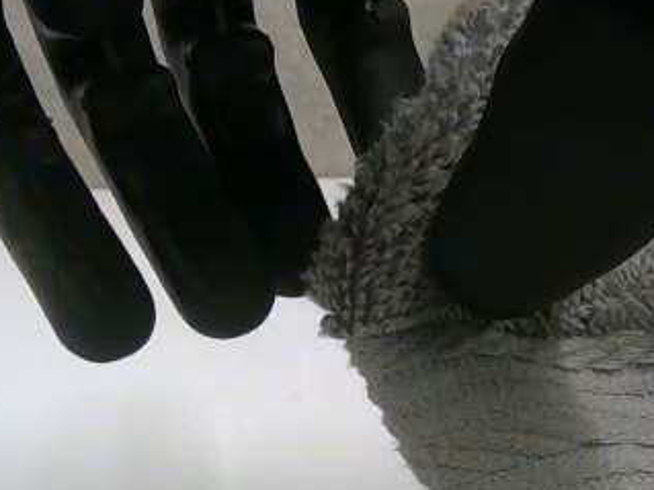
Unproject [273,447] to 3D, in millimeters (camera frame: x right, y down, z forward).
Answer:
(-19, 71, 275)

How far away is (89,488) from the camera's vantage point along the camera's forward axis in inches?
9.92

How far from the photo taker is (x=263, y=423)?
29.2 cm

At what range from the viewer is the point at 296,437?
28.3 centimetres

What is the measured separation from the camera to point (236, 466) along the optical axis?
26.4 centimetres

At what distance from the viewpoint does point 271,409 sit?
302mm

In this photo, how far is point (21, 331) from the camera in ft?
1.224

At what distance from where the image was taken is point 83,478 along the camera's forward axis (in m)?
0.257

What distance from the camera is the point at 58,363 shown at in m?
0.339

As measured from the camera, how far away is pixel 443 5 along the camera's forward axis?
0.669 metres

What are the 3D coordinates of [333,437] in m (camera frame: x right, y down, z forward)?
(0.002, 0.069, 0.283)
